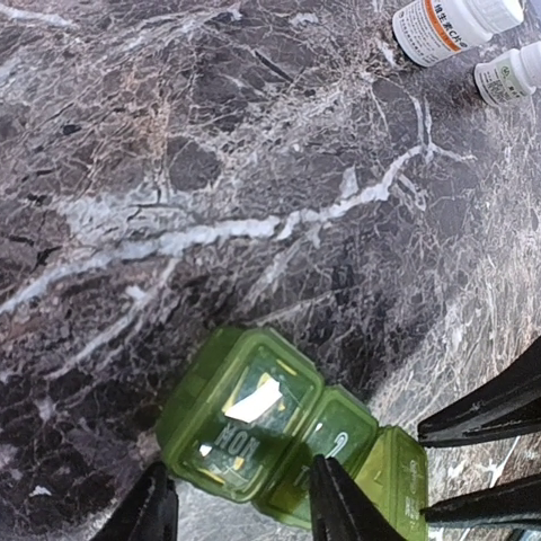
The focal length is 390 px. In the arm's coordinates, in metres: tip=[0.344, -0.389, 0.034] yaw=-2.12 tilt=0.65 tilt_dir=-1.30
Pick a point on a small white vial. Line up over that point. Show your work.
Small white vial: pixel (516, 73)
Where the gripper would land: (244, 477)
Gap right in the picture: about 0.167 m
Gap up in the picture: about 0.164 m
Picture right, in the arm's axes = (cos(yaw), sin(yaw)) = (cos(-2.12), sin(-2.12)) = (-0.522, -0.853)
Picture up, in the arm's axes = (-sin(yaw), cos(yaw)) = (0.853, -0.522)
Move = gap right * picture right + gap up * picture up = 0.167 * (-0.522, -0.853) + 0.164 * (0.853, -0.522) = (0.053, -0.228) m
Target = tip + move = (0.344, -0.389) + (0.053, -0.228) = (0.397, -0.617) m
Distance to move = sqrt(0.053^2 + (-0.228)^2) = 0.234 m
Lined up before the move (within 0.02 m)? 0.234 >= 0.02, so no
